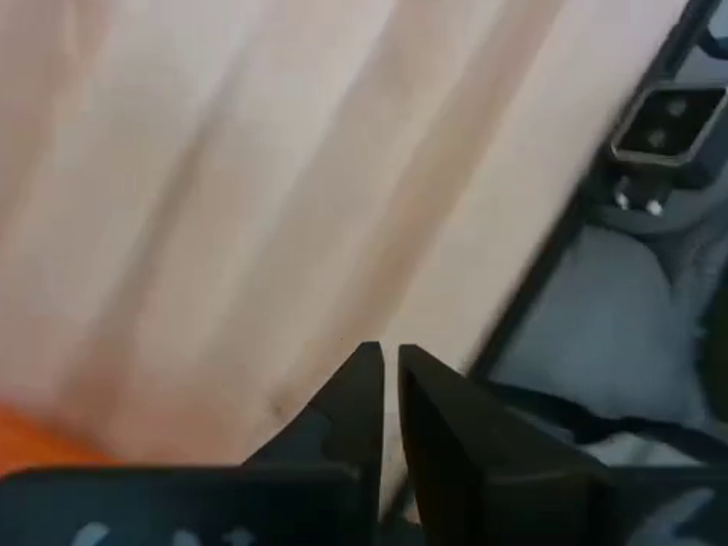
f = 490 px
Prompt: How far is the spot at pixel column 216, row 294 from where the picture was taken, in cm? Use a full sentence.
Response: The spot at pixel column 216, row 294 is at a depth of 25.7 cm.

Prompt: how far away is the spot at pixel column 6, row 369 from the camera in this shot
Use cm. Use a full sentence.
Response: The camera sees the spot at pixel column 6, row 369 at a depth of 22.4 cm.

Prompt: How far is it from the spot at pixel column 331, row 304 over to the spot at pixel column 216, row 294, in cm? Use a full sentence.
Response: Measured in 3D, the distance from the spot at pixel column 331, row 304 to the spot at pixel column 216, row 294 is 6.8 cm.

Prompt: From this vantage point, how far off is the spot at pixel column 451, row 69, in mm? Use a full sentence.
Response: The camera is separated from the spot at pixel column 451, row 69 by 278 mm.

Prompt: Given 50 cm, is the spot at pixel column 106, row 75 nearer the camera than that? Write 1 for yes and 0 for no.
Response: 1

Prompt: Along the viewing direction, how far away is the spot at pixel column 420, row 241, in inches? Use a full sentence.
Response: Looking through the camera, the spot at pixel column 420, row 241 is about 12.0 in away.

